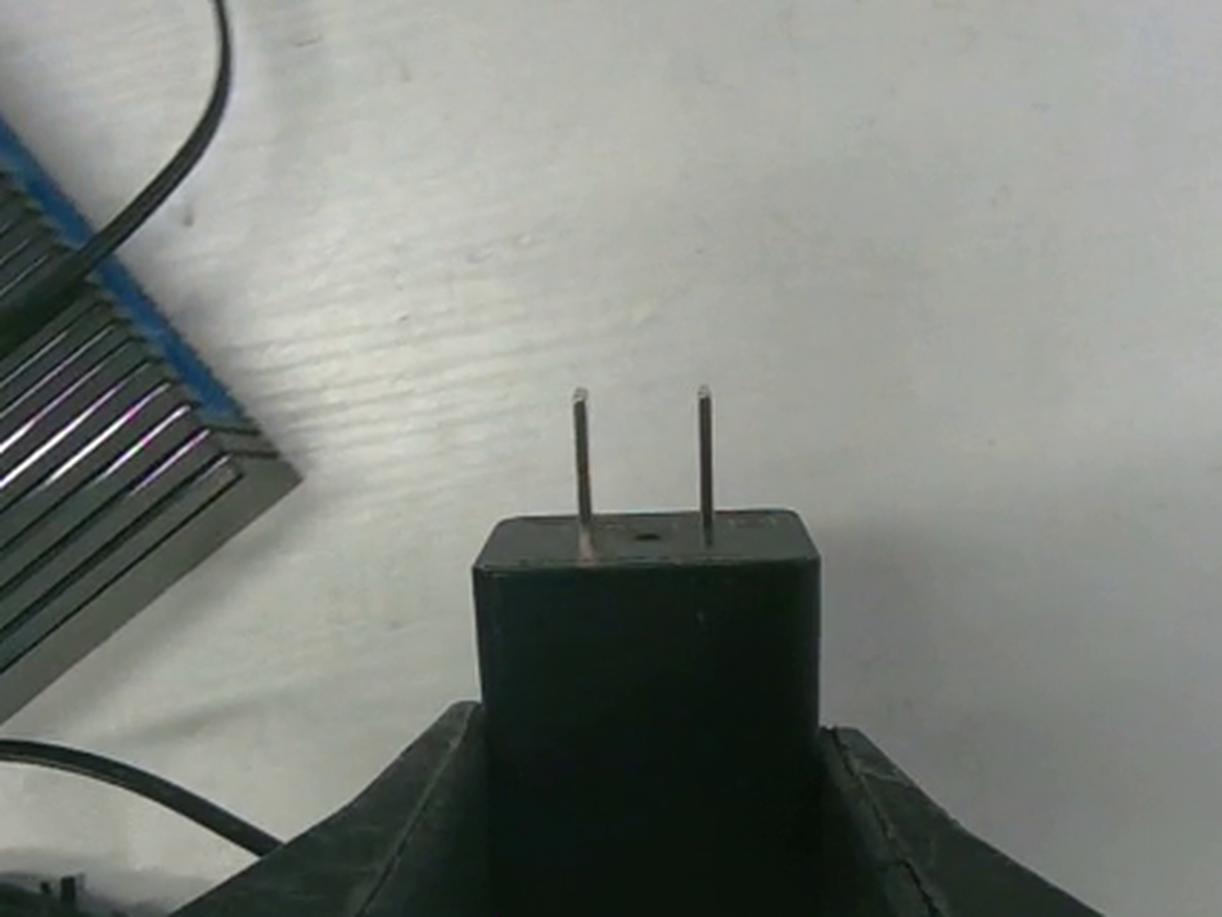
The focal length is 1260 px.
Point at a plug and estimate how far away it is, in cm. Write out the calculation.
Position in the image: (644, 612)
Edges: (482, 697), (816, 687)
Apparent span = √((816 - 482)² + (697 - 687)²) = 334 px
Real span ≈ 3.3 cm
Distance = focal length · real span / apparent span = 1260 · 3.3 / 334 = 12.4 cm
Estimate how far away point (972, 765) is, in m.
0.199
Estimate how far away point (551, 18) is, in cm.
18.7
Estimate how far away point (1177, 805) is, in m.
0.202
